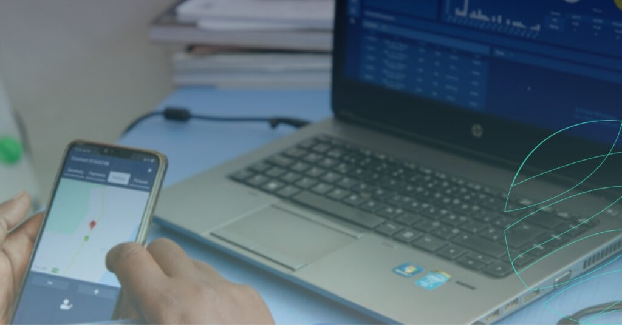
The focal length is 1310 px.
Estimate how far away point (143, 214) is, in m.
1.040
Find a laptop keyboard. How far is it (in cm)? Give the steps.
Position in the image: (412, 205)
Opposite edges: (230, 175), (566, 242)
Size in the image = √((566 - 230)² + (242 - 175)²) = 343 px
Real size ≈ 29.4 cm
Distance = focal length · real size / size in the image = 1310 · 29.4 / 343 = 112.3 cm
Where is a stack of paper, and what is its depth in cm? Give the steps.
Position in the image: (254, 71)
Opposite edges: (174, 70), (330, 71)
Size in the image = √((330 - 174)² + (71 - 70)²) = 156 px
Real size ≈ 17.9 cm
Distance = focal length · real size / size in the image = 1310 · 17.9 / 156 = 150.3 cm
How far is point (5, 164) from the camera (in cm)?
152.1
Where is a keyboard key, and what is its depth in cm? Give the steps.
Position in the image: (338, 209)
Opposite edges: (295, 195), (379, 224)
Size in the image = √((379 - 295)² + (224 - 195)²) = 89 px
Real size ≈ 7.6 cm
Distance = focal length · real size / size in the image = 1310 · 7.6 / 89 = 111.9 cm
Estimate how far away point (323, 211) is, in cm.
113.2
